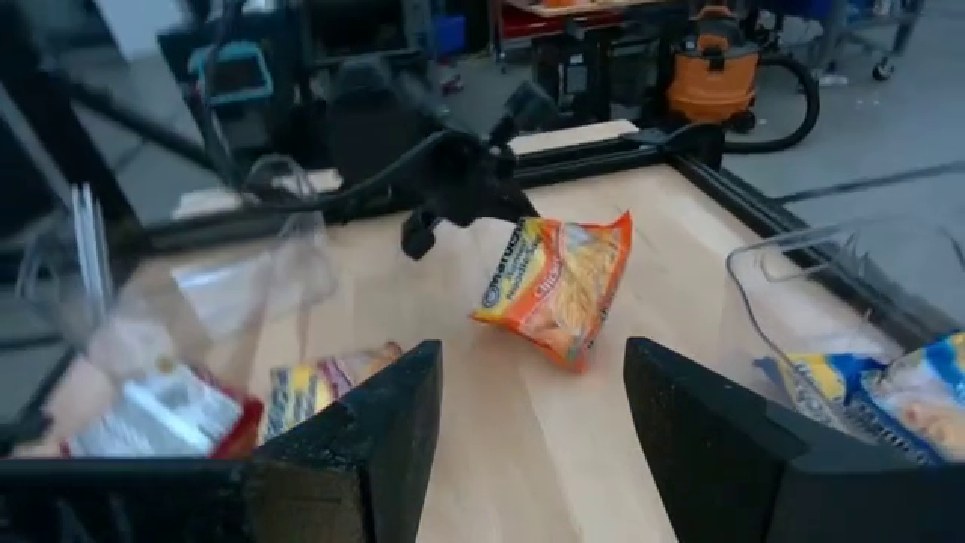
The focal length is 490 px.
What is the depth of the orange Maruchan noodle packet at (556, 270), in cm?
41.4
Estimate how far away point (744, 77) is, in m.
2.556
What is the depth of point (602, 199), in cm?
61.8
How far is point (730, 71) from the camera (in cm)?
252.6
